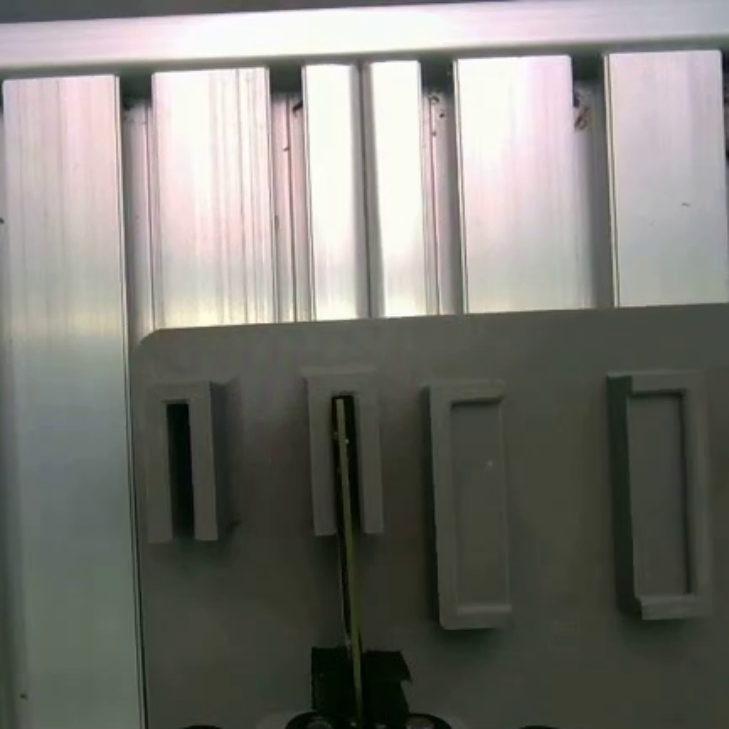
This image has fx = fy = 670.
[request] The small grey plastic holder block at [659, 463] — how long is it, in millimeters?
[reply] 59 mm
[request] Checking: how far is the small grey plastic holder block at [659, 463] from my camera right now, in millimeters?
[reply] 159 mm
